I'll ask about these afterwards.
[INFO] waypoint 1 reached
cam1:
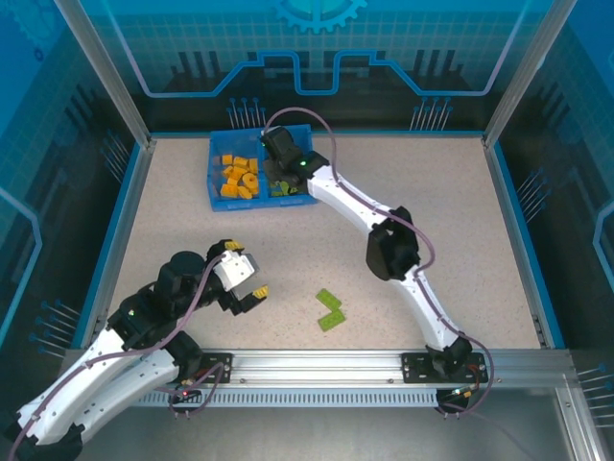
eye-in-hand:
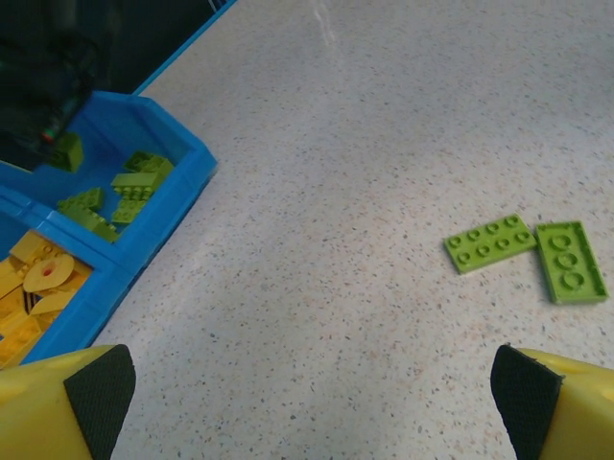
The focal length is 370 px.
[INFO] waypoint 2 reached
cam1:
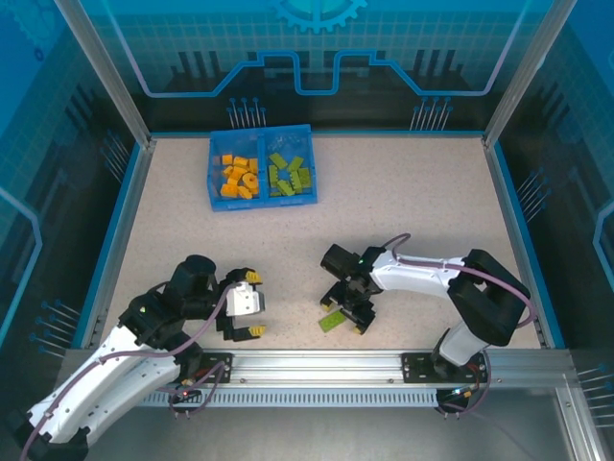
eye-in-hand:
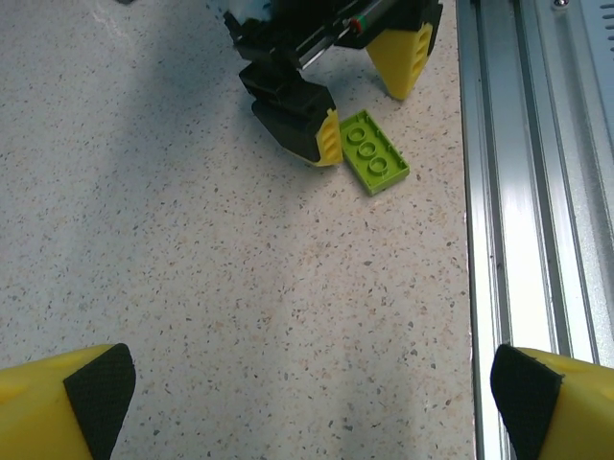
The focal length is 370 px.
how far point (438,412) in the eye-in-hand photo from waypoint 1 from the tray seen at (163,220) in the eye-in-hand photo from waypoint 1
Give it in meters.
0.305
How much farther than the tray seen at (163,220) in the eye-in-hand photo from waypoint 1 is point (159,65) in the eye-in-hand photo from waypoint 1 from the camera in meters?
0.294
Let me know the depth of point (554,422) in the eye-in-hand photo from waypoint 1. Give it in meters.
0.071
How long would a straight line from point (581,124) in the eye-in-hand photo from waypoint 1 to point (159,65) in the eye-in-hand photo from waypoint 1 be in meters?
0.657
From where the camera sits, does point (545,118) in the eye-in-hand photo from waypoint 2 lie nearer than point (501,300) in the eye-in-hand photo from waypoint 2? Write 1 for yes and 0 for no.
0
